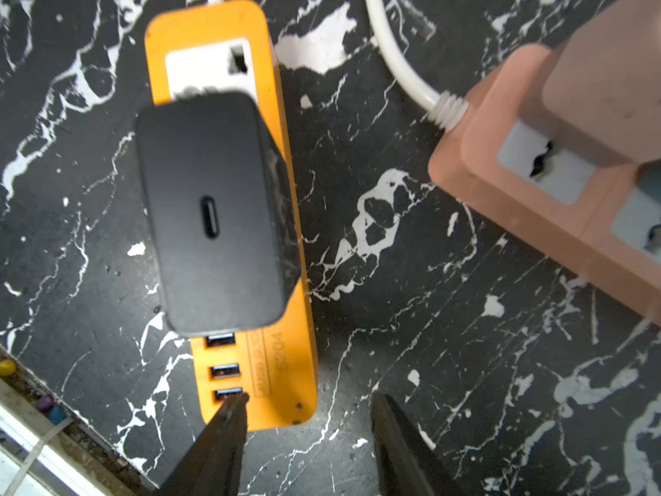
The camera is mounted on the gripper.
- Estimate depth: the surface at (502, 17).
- Approximately 14.1 cm
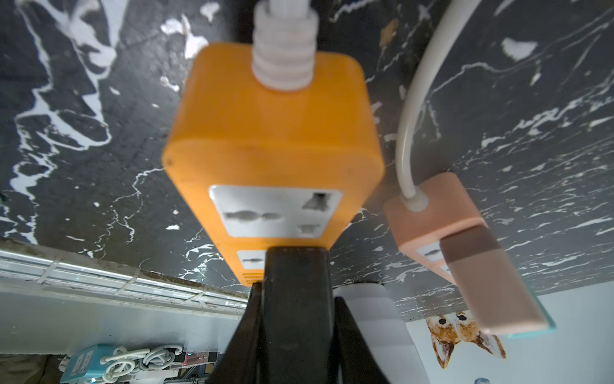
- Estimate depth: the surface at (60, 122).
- Approximately 9.1 cm
